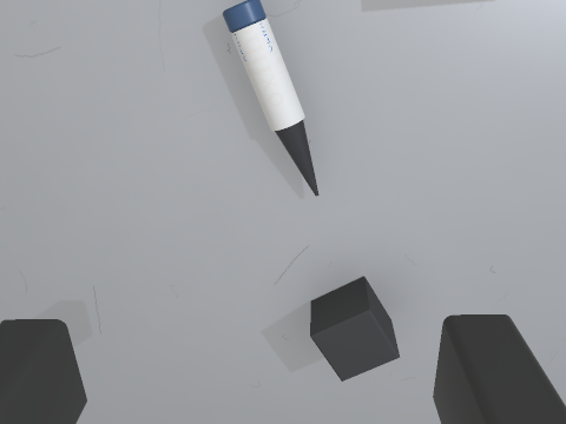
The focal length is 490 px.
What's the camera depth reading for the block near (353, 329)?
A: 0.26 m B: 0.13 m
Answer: A
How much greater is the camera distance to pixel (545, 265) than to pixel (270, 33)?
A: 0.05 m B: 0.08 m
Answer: A
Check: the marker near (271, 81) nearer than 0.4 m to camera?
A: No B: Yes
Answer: B
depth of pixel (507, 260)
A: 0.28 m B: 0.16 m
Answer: A
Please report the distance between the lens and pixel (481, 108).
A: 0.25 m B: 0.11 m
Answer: A
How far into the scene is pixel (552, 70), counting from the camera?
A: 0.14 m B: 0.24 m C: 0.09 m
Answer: B
